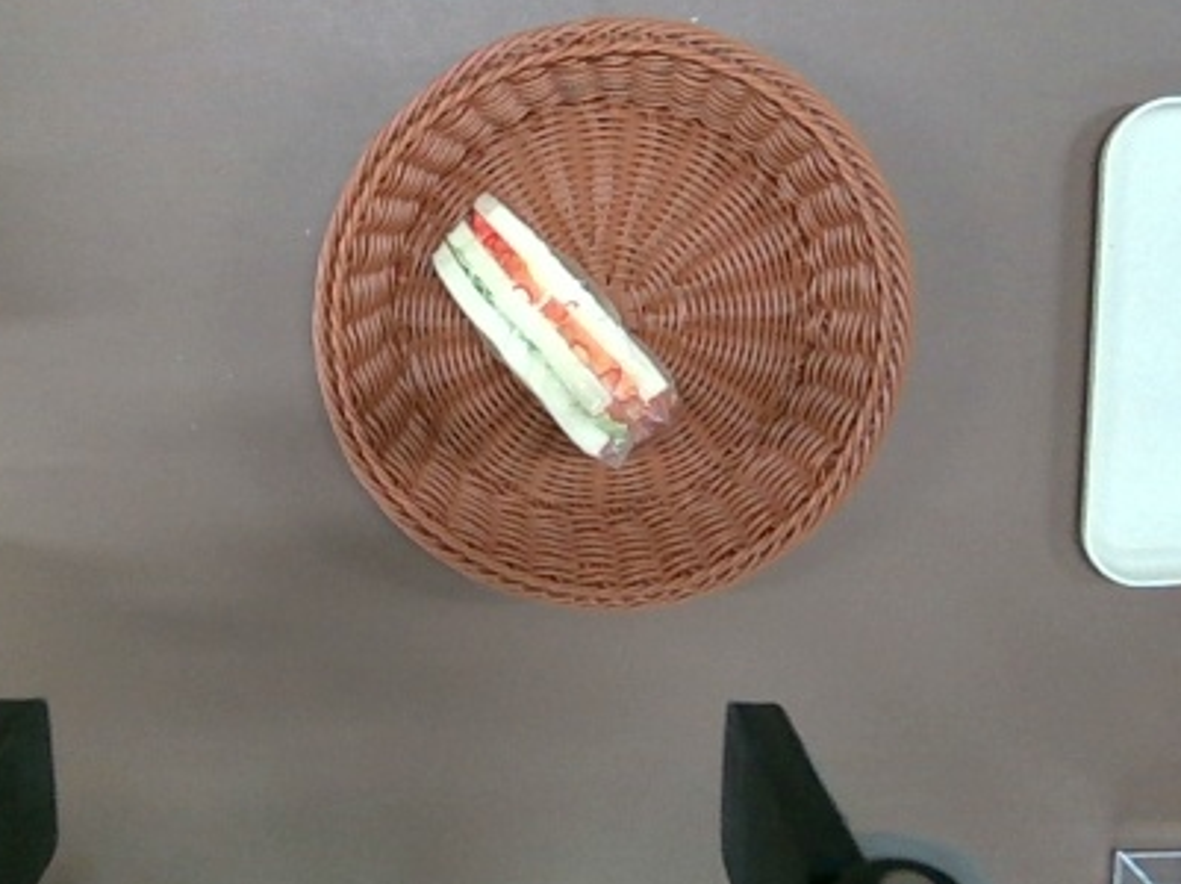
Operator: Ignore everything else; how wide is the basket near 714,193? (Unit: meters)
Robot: 0.289 meters
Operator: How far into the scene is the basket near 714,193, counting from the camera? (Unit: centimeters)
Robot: 58.8 centimeters
